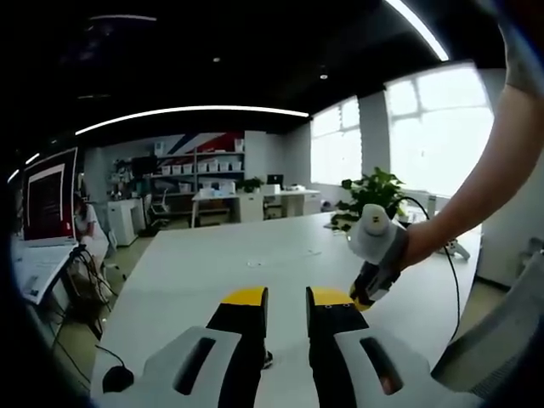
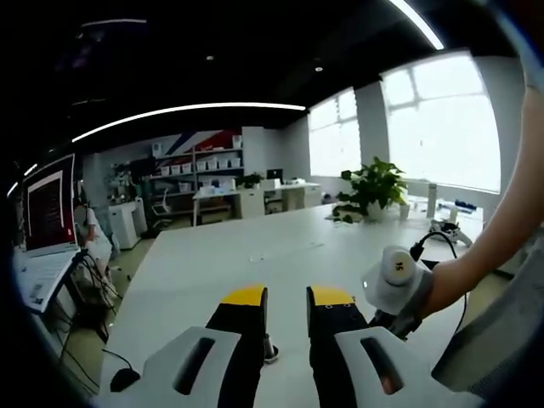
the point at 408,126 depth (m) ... 2.05
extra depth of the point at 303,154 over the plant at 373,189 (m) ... 4.20
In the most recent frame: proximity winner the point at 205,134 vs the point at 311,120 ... point at 311,120
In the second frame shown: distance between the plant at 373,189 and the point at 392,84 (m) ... 2.62
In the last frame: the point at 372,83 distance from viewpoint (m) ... 2.37
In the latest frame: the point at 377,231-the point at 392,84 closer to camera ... point at 377,231
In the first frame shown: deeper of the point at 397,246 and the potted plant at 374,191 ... potted plant at 374,191
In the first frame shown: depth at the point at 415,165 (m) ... 2.11
